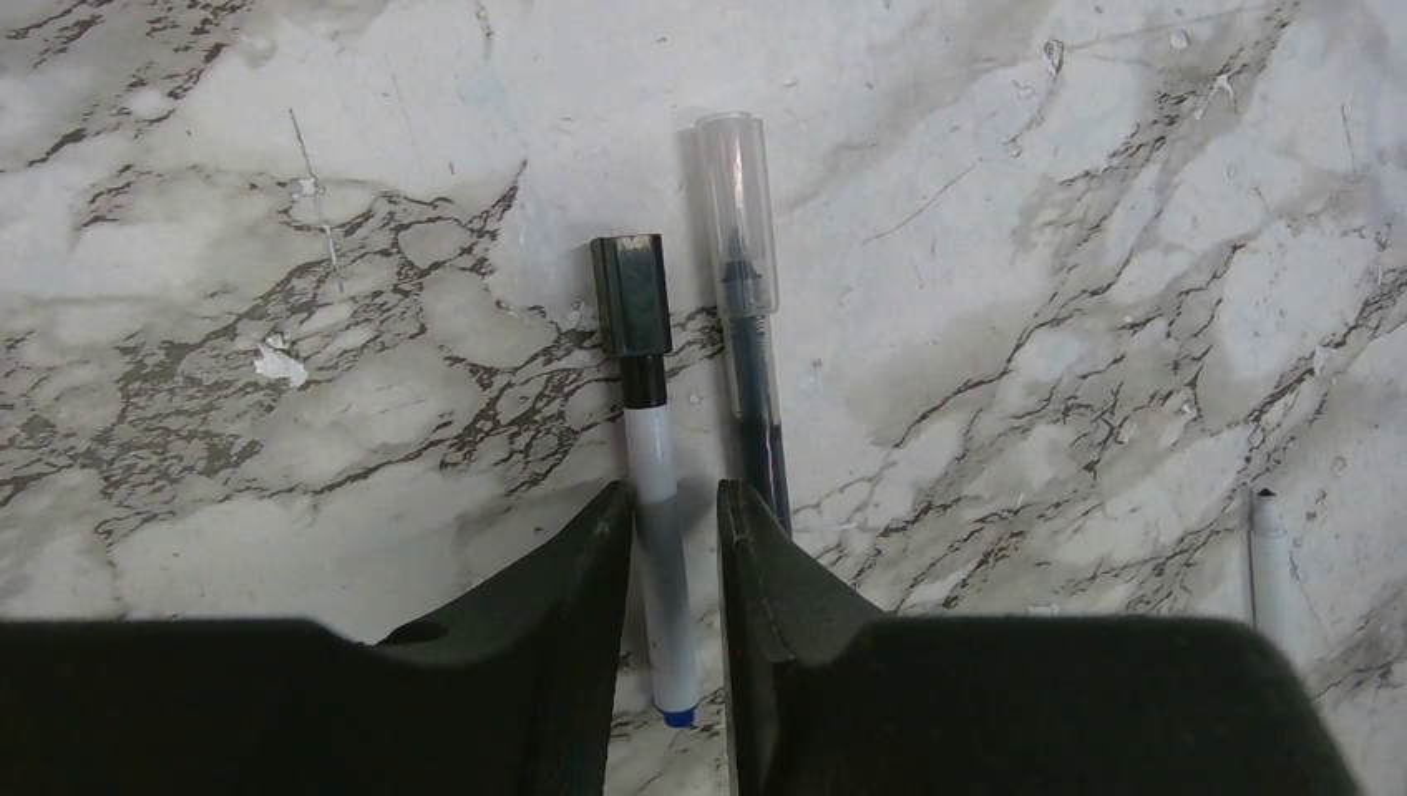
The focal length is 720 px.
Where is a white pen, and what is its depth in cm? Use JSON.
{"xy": [628, 257], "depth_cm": 13.3}
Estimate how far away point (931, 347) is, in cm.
17.3
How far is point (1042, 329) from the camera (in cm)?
18.3
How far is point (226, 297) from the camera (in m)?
0.12
